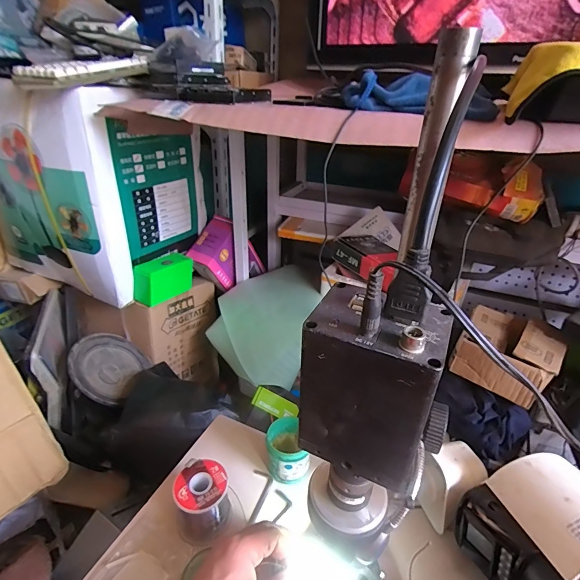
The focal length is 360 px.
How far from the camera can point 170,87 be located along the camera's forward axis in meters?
0.677

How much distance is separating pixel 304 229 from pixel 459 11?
0.649m

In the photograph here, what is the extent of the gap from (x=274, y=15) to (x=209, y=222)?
2.328 ft

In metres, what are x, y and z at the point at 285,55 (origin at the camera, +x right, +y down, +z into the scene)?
(-0.015, -0.794, 1.210)

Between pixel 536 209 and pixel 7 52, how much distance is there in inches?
49.39

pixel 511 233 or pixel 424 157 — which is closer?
pixel 424 157

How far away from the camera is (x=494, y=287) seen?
4.021 feet

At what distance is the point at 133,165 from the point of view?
2.627 ft

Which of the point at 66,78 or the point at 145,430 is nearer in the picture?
the point at 66,78

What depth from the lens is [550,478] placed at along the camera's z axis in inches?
13.97

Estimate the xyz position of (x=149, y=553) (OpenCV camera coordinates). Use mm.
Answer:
(-161, 303, 410)

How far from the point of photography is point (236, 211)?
982 millimetres

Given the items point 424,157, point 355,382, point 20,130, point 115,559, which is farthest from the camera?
point 20,130

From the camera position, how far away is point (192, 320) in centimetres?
105.8

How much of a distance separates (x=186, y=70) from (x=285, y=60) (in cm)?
69.1

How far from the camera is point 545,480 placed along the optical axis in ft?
1.163

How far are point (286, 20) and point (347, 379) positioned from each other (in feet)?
4.395

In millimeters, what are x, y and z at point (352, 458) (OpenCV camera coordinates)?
(35, 96, 202)

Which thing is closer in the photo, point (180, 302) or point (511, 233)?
point (511, 233)

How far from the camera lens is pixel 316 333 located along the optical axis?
16.9 centimetres

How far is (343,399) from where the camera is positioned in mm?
182

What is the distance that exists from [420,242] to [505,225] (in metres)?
0.885

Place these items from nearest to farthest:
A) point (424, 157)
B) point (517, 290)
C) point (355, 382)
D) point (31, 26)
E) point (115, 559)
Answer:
point (355, 382) → point (424, 157) → point (115, 559) → point (31, 26) → point (517, 290)
